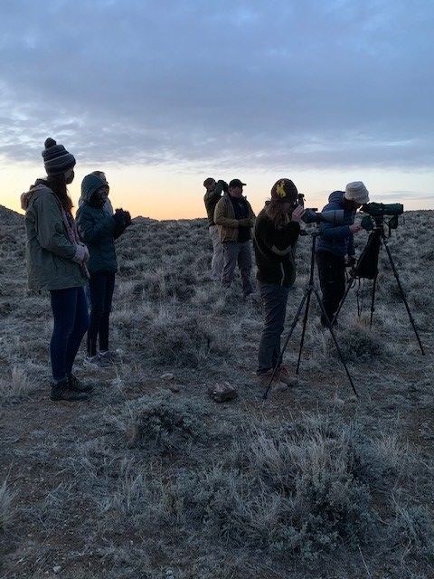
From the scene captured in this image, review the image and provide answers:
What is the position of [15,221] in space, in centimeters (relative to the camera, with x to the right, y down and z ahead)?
(-1659, -563, 4278)

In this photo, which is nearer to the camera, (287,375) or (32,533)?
(32,533)

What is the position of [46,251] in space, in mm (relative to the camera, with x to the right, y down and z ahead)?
(-1378, -311, 4195)

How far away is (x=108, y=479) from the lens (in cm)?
331

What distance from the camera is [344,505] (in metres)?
2.82

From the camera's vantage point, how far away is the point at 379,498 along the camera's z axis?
10.2 ft

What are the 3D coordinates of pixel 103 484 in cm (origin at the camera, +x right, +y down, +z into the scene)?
(-71, 122, 326)

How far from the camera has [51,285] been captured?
417cm

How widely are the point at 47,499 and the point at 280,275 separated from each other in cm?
273

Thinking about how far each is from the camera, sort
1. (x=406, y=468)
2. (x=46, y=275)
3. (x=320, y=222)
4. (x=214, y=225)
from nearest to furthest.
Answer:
1. (x=406, y=468)
2. (x=46, y=275)
3. (x=320, y=222)
4. (x=214, y=225)

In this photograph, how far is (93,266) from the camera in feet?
17.4

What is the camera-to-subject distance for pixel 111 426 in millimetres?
4070

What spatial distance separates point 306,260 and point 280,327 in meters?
9.12

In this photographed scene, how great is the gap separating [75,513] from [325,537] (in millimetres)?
1396

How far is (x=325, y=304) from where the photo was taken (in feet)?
21.9

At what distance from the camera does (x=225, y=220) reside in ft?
28.5

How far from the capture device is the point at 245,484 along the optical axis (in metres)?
3.18

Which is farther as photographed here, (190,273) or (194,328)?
(190,273)

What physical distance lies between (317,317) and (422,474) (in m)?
4.49

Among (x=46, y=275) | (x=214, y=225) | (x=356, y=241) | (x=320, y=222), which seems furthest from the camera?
(x=356, y=241)

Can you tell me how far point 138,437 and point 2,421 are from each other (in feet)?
4.01

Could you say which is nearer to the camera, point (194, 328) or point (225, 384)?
point (225, 384)

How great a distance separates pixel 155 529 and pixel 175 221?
29789 mm
